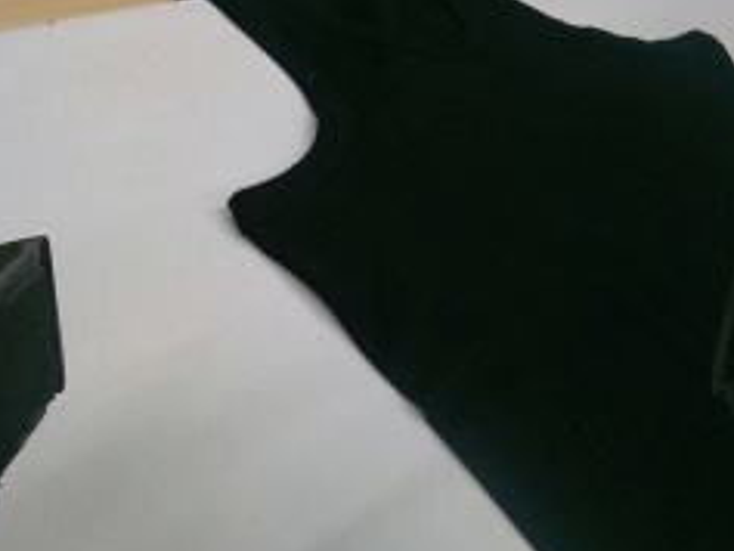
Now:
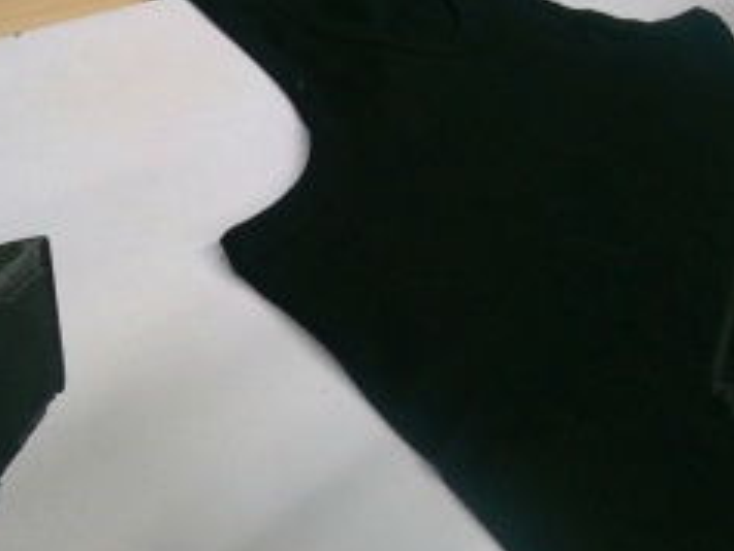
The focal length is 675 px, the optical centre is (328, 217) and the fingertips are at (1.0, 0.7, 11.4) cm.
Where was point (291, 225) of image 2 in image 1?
[296, 194]
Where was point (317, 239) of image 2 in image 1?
[319, 207]
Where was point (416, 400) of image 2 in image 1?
[410, 354]
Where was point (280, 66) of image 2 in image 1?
[293, 61]
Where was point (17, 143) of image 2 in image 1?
[44, 113]
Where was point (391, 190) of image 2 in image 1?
[392, 170]
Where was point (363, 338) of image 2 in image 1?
[359, 295]
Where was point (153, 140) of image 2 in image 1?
[171, 116]
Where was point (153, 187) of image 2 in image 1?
[168, 155]
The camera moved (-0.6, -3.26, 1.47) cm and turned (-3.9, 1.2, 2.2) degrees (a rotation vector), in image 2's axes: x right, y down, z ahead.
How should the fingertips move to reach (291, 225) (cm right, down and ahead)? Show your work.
Same point in image 1: (296, 194)
Lens distortion: small
Without the rotation = (296, 194) rotated by (3.9, -1.2, -2.2) degrees = (280, 149)
Shift in y = 149 − 225 = -76 px
Pixels from centre = 149 − 217 = -68 px
Depth = (focal length × move down − pixels from centre × move ahead) ÷ shift = (675 × (-3.26) − (-68) × 1.47) ÷ (-76) = (-2200.5 − (-99.96)) ÷ (-76) = -2100.54 ÷ (-76) = 27.6 cm
Right of the camera = (x − centre x) × depth ÷ focal length = (291 − 328) × 27.6 ÷ 675 = -1.5 cm
Down from the camera = (y − centre y) × depth ÷ focal length = (225 − 217) × 27.6 ÷ 675 = 0.3 cm
From the fingertips = (right, down, depth) − fingertips = (-1.5, 0.3, 27.6) − (1.0, 0.7, 11.4) = (-2.5, -0.4, 16.2) cm
If I closed now, would that point be between the fingertips? no
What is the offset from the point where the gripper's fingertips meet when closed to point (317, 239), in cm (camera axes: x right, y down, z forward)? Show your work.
Same point in image 1: (319, 207)
Lens distortion: small
Without the rotation = (319, 207) rotated by (3.9, -1.2, -2.2) degrees = (304, 162)
Shift in y = 162 − 239 = -77 px
Pixels from centre = 162 − 217 = -55 px
Depth = (focal length × move down − pixels from centre × move ahead) ÷ shift = (675 × (-3.26) − (-55) × 1.47) ÷ (-77) = (-2200.5 − (-80.85)) ÷ (-77) = -2119.65 ÷ (-77) = 27.5 cm
Right of the camera = (x − centre x) × depth ÷ focal length = (317 − 328) × 27.5 ÷ 675 = -0.4 cm
Down from the camera = (y − centre y) × depth ÷ focal length = (239 − 217) × 27.5 ÷ 675 = 0.9 cm
From the fingertips = (right, down, depth) − fingertips = (-0.4, 0.9, 27.5) − (1.0, 0.7, 11.4) = (-1.4, 0.2, 16.1) cm
If I closed now, would that point be between the fingertips? no
